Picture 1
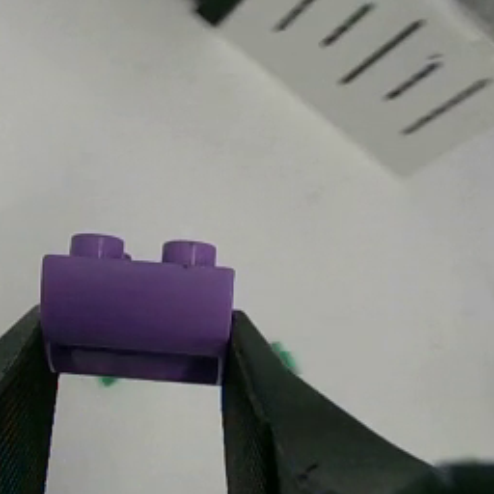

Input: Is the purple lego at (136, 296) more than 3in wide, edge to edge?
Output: nope
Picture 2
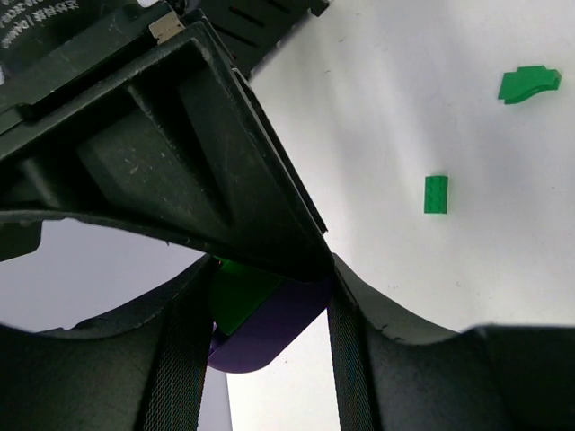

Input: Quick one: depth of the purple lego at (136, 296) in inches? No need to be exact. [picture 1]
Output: about 5in
